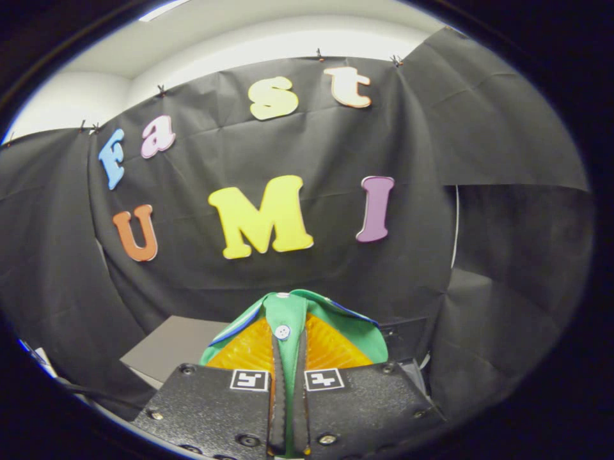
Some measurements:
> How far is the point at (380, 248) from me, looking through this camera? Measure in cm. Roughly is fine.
81 centimetres
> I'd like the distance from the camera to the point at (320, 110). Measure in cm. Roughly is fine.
65 centimetres
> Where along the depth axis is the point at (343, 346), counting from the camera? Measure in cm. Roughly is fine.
9 centimetres
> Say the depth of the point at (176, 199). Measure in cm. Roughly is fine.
71 centimetres
